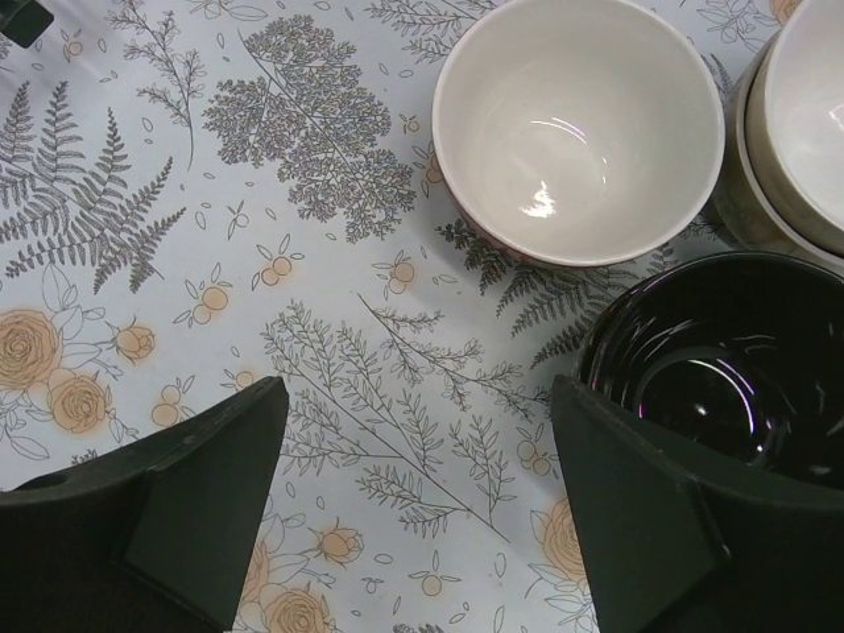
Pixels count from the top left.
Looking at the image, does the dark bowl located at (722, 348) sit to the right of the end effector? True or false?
True

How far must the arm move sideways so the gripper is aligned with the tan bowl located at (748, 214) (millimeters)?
Right 137 millimeters

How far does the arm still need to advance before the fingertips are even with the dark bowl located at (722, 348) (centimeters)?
4.8 centimeters

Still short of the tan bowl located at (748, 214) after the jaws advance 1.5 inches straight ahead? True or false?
True

